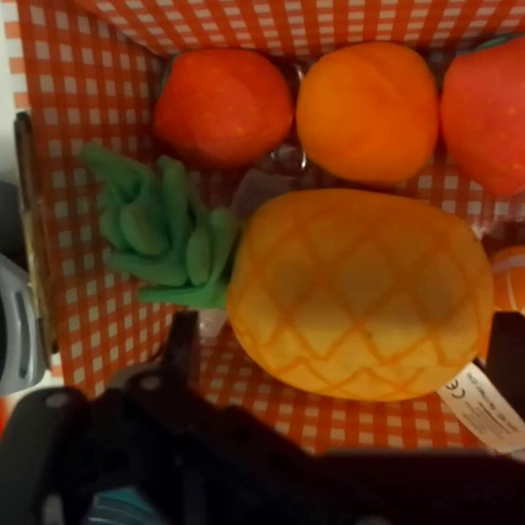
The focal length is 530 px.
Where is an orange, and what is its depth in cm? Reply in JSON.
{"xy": [368, 112], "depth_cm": 19.5}
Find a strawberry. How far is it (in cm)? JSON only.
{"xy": [517, 112], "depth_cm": 18.3}
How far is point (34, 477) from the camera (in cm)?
8.8
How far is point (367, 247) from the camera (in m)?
0.18
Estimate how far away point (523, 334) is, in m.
0.14
